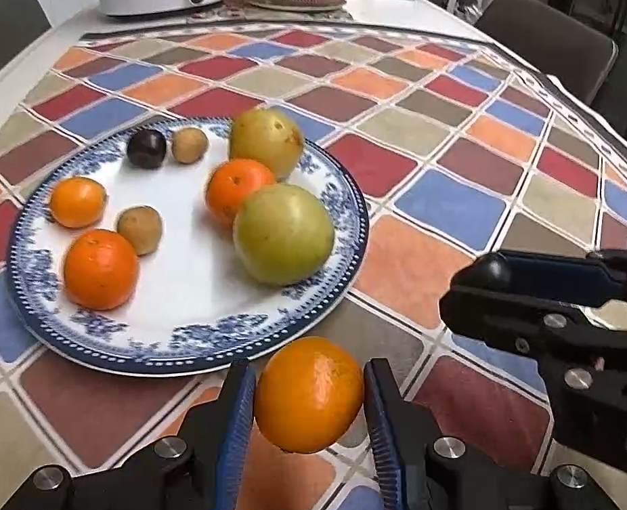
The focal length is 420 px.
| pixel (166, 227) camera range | 9 inches. |
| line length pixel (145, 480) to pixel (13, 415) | 5 inches. |
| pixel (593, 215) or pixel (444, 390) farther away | Pixel (593, 215). |
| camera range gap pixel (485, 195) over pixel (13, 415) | 6 inches. |
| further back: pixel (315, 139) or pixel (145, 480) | Pixel (315, 139). |
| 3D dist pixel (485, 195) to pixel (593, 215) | 4 inches. |
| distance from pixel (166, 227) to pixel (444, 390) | 7 inches. |
